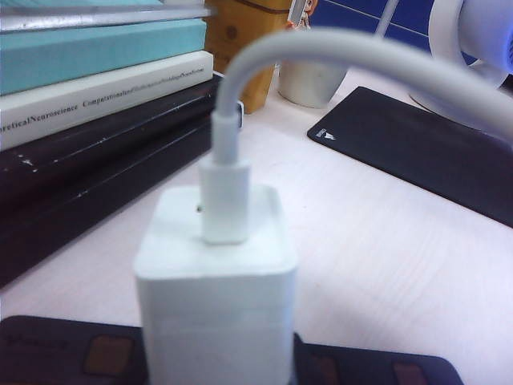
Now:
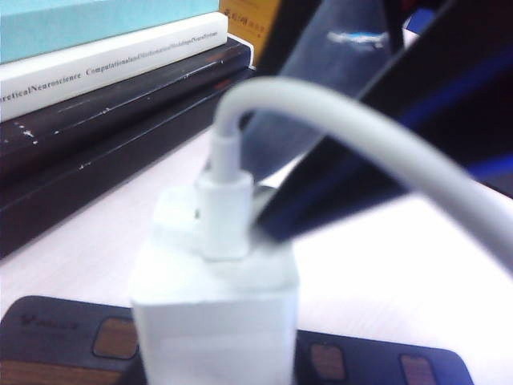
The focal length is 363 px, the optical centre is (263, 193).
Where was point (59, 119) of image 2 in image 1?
[57, 148]
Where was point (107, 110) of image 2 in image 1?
[104, 139]
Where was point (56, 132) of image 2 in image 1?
[55, 161]
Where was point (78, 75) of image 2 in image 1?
[75, 107]
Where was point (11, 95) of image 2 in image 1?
[11, 125]
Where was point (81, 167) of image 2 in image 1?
[78, 195]
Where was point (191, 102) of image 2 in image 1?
[181, 132]
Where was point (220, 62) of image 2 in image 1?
[208, 96]
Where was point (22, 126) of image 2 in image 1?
[21, 155]
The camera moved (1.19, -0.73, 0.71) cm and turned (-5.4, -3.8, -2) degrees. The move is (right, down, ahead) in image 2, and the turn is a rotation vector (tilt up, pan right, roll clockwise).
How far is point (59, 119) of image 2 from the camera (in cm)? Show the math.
In image 1: (57, 148)
Lens distortion: small
With the camera's turn undone = (57, 148) rotated by (5.4, 3.8, 2) degrees = (87, 108)
Parallax in x = 87 − 59 = 28 px
Pixels from centre = 87 − 263 = -176 px
Depth = (focal length × move right − pixels from centre × move ahead) ÷ parallax = (363 × 1.19 − (-176) × 0.71) ÷ 28 = (431.97 − (-124.96)) ÷ 28 = 556.93 ÷ 28 = 19.9 cm
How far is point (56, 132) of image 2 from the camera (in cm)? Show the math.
In image 1: (55, 161)
Lens distortion: small
With the camera's turn undone = (55, 161) rotated by (5.4, 3.8, 2) degrees = (85, 121)
Parallax in x = 85 − 56 = 29 px
Pixels from centre = 85 − 263 = -178 px
Depth = (focal length × move right − pixels from centre × move ahead) ÷ parallax = (363 × 1.19 − (-178) × 0.71) ÷ 29 = (431.97 − (-126.38)) ÷ 29 = 558.35 ÷ 29 = 19.3 cm
